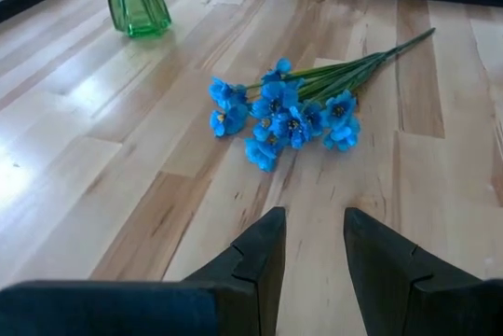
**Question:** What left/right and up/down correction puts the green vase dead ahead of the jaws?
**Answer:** In the wrist camera view, aligning the jaws with the green vase takes a move of 18.1 centimeters to the left and 10.4 centimeters up.

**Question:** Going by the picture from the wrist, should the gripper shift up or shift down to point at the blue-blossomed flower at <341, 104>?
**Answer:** In the camera picture, the jaws need to travel toward the blue-blossomed flower at <341, 104> by going up.

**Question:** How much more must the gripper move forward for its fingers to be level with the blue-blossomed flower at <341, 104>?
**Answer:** Looking down the gripper's axis, the fingertips are behind the blue-blossomed flower at <341, 104> by 14.6 centimeters.

